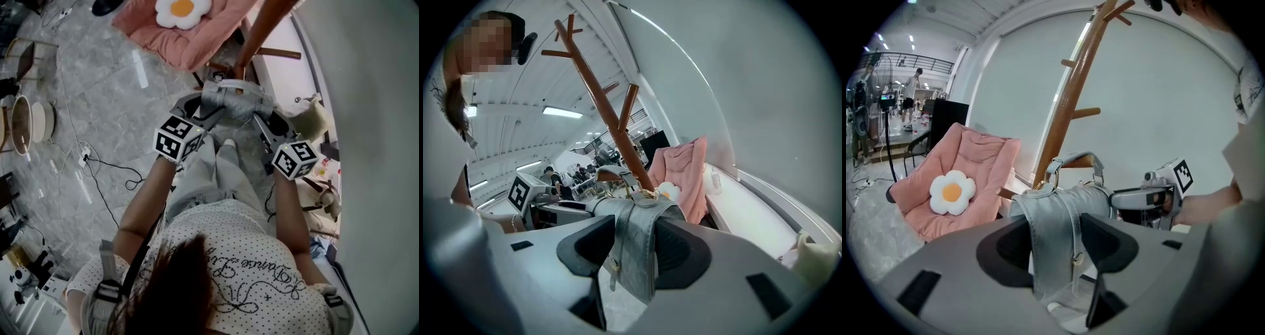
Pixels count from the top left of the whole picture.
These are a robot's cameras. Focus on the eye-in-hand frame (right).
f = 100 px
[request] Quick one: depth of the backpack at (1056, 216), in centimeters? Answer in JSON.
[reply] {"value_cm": 8.2}
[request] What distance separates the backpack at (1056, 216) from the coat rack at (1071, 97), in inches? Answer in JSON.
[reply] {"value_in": 7.2}
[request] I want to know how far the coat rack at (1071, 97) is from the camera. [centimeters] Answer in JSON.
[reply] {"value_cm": 15.3}
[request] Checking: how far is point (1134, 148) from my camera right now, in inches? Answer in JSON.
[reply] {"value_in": 19.1}
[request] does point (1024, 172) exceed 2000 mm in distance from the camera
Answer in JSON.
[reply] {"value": false}
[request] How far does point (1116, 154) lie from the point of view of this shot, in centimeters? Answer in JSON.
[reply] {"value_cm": 53.8}
